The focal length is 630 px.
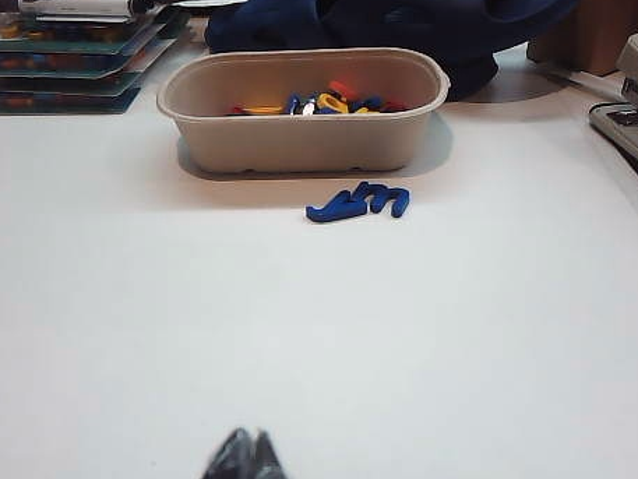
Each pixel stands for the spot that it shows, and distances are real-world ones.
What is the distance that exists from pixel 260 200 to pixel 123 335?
0.420 ft

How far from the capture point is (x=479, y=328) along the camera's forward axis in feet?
0.99

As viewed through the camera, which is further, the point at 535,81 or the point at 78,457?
the point at 535,81

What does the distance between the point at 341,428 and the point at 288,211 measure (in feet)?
0.52

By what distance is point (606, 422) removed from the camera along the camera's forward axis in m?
0.26

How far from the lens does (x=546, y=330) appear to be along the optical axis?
299 millimetres

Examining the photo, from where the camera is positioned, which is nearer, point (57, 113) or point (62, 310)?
point (62, 310)

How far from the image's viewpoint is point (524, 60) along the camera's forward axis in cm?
55.9

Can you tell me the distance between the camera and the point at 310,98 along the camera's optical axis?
18.47 inches

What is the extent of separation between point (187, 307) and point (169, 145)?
6.99 inches

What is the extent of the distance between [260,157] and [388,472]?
0.22 m

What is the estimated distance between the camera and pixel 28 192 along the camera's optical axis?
416mm

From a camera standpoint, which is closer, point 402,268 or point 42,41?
point 402,268

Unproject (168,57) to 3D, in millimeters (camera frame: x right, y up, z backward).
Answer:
(-145, 175, -601)

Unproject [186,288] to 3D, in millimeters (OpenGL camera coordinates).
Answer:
(-69, -25, -332)

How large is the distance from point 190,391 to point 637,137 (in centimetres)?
32.5

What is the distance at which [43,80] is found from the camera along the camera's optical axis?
515 mm

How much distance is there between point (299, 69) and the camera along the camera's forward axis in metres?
0.47

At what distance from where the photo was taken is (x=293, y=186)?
1.336 feet

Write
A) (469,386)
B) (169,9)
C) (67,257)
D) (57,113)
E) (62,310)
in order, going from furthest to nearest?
1. (169,9)
2. (57,113)
3. (67,257)
4. (62,310)
5. (469,386)

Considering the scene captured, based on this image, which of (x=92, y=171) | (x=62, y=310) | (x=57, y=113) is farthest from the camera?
(x=57, y=113)

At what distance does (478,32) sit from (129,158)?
0.869 ft

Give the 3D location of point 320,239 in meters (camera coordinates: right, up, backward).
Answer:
(0.001, 0.000, -0.361)
